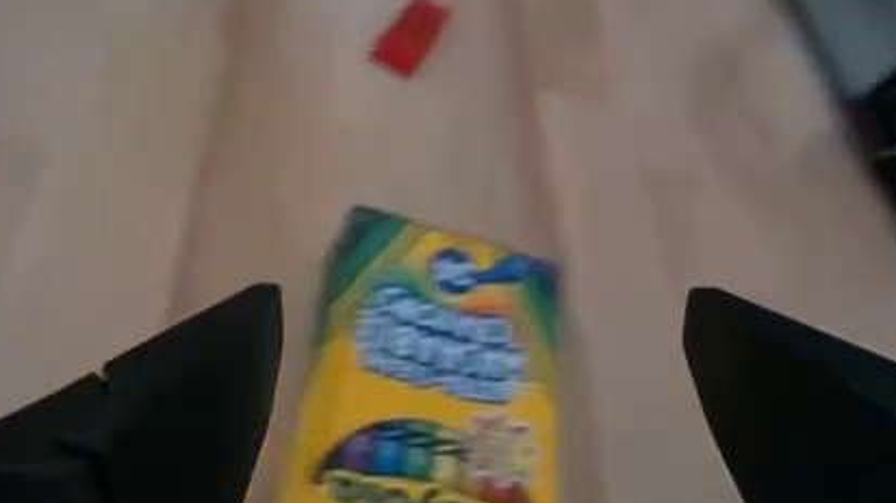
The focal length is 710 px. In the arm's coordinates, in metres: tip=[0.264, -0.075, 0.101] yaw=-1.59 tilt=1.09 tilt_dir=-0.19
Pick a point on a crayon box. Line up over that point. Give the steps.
Crayon box: at (417, 501)
Spot straight below the gripper: (365, 498)
Offset right in the picture: about 0.014 m
Offset up in the picture: about 0.000 m
Picture right, in the arm's axes = (cos(yaw), sin(yaw)) = (cos(-1.59), sin(-1.59)) = (-0.019, -1.000)
Picture up, in the arm's axes = (-sin(yaw), cos(yaw)) = (1.000, -0.019)
Move = offset right * picture right + offset up * picture up = 0.014 * (-0.019, -1.000) + 0.000 * (1.000, -0.019) = (0.000, -0.014) m
Target = tip + move = (0.264, -0.075) + (0.000, -0.014) = (0.264, -0.089) m
Distance to move = sqrt(0.000^2 + (-0.014)^2) = 0.014 m
Lined up before moving (within 0.02 m)? 0.014 < 0.02, so yes
